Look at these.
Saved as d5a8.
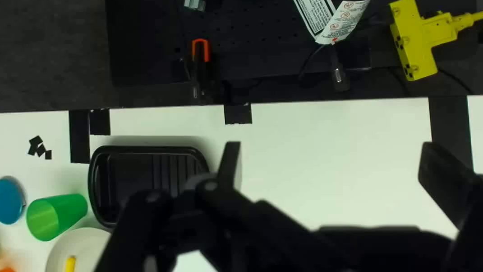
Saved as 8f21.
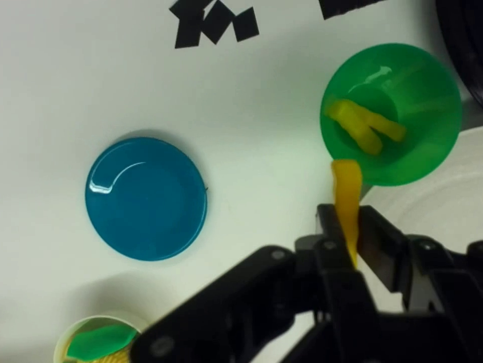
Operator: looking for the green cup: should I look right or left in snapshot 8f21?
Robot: right
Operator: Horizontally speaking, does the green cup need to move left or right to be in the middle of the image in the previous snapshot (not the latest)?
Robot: right
